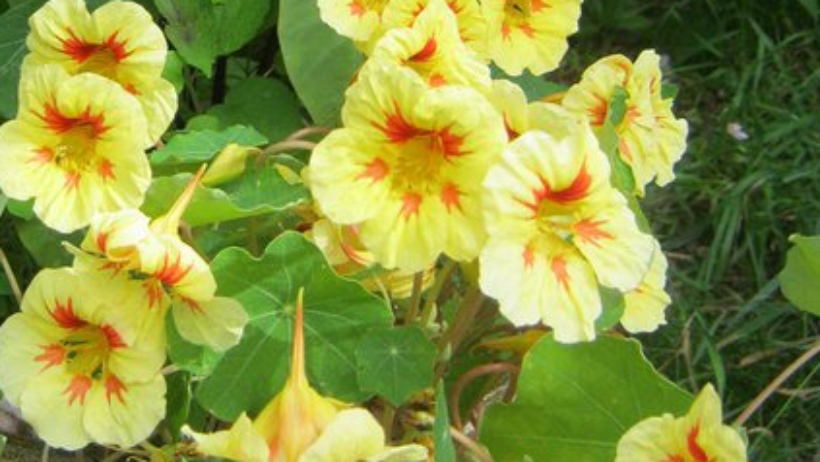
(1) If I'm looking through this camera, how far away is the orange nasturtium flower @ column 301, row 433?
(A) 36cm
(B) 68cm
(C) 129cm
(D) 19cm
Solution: (B)
